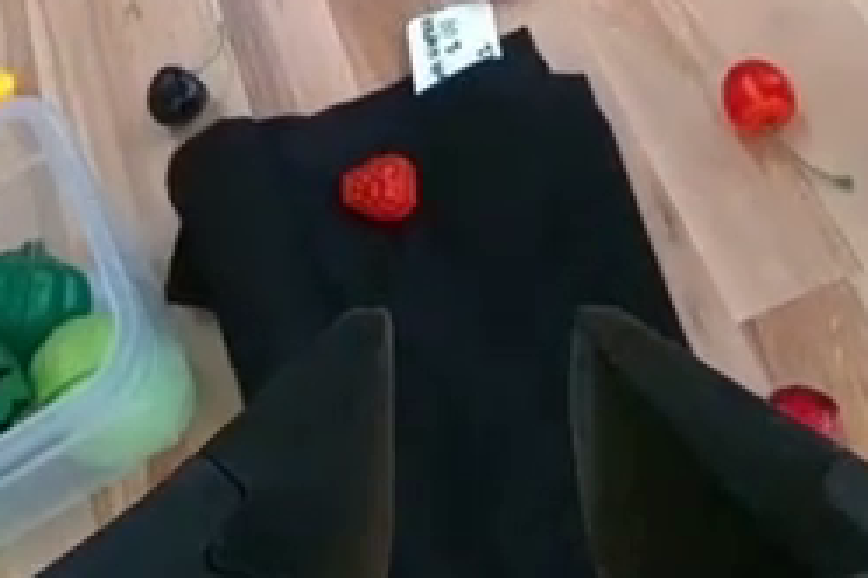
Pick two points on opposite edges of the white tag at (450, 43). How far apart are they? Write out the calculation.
Physical size ~ 3.4 cm
Edge pixels: (412, 56), (495, 29)
Size in the image = sqrt((495 - 412)**2 + (56 - 29)**2) = 87 px
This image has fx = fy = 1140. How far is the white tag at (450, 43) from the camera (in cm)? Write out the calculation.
Depth = focal length * physical size / size in the image = 1140 * 3.4 / 87 = 44.6 cm
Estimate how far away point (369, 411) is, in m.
0.084
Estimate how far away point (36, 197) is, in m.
0.471
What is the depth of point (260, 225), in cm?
40.4
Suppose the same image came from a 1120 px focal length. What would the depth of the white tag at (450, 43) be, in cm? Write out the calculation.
Depth = focal length * physical size / size in the image = 1120 * 3.4 / 87 = 43.8 cm
